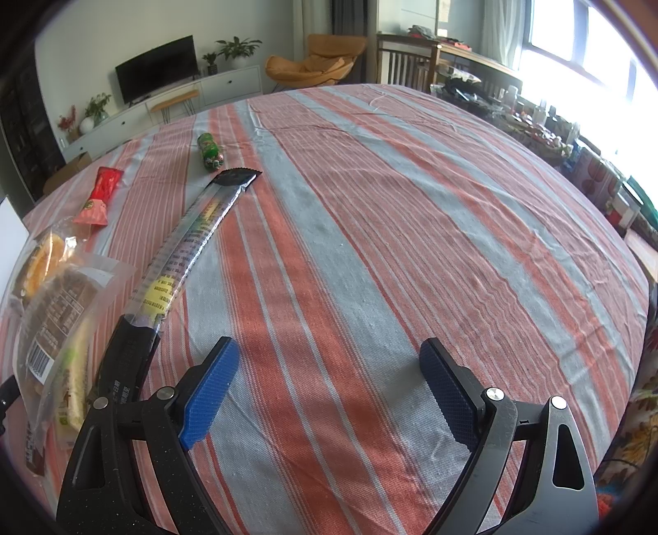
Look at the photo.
Depth to pixel column 422, row 89, please. (Unit: centimeters)

131.4

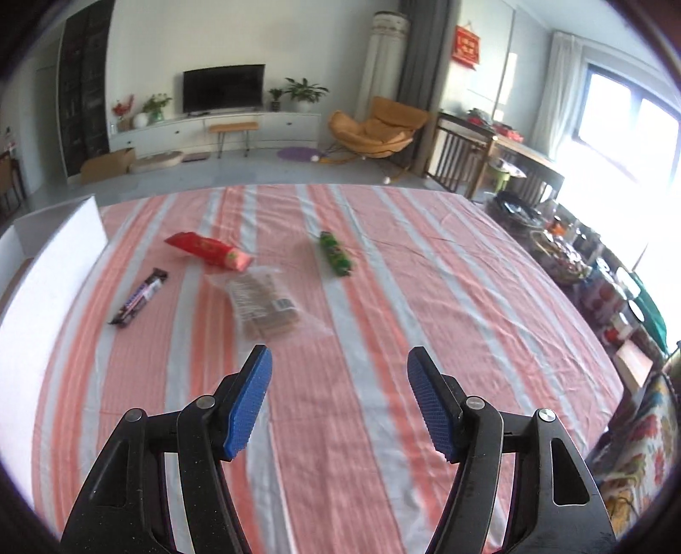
Depth to pixel column 224, row 90, please. (Unit: centimeters)

184.1

